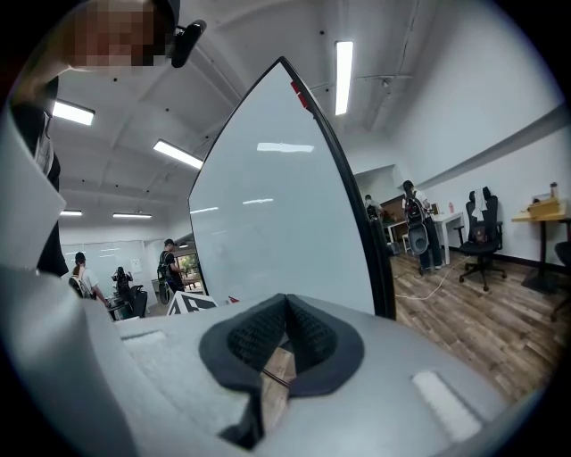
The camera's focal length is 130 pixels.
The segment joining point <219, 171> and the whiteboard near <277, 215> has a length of 413mm.
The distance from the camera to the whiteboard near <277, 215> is 361mm.
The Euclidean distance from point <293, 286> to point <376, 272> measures 220mm.
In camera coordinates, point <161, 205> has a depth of 3784mm.
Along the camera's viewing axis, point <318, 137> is 261mm out.
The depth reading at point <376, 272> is 214mm.
